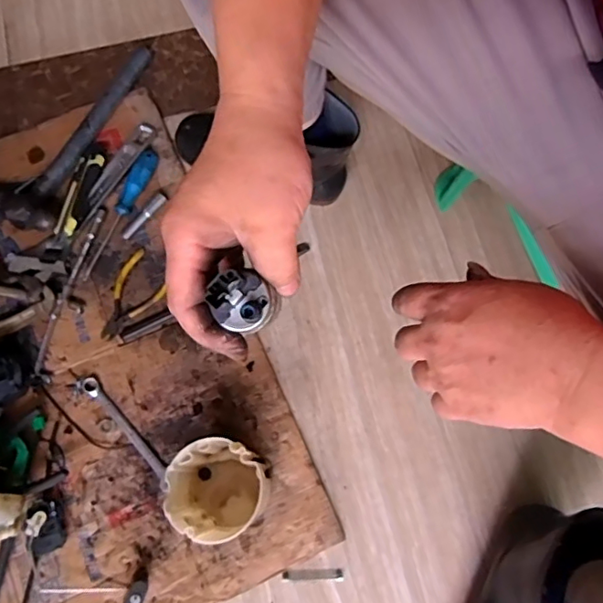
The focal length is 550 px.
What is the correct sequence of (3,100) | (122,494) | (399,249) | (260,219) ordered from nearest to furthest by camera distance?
1. (260,219)
2. (122,494)
3. (399,249)
4. (3,100)

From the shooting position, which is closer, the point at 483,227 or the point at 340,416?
the point at 340,416

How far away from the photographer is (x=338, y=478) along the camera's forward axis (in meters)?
0.67

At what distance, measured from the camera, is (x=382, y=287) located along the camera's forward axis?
2.450 feet

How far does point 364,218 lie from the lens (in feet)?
2.57

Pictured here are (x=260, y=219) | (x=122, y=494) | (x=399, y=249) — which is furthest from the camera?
(x=399, y=249)

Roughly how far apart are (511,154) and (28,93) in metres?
0.76

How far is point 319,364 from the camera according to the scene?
71.9cm

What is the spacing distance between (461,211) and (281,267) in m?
0.56

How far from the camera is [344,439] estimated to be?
692mm

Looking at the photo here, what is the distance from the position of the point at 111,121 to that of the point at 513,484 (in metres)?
0.74

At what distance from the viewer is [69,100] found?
835 mm

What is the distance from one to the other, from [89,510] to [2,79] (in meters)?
0.66

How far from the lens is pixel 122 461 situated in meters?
0.68

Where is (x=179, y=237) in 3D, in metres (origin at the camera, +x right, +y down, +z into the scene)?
(-0.062, -0.033, 0.280)

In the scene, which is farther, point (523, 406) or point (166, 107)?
point (166, 107)

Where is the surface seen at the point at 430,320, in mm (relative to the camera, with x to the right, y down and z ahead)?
(78, 11, 333)

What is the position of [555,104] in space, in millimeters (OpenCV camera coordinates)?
(161, -125, 353)

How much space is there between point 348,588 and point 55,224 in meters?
0.58

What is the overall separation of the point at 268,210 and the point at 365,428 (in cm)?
47.3

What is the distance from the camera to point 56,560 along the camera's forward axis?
2.117 feet

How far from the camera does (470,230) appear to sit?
2.549ft

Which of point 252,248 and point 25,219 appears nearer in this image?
point 252,248
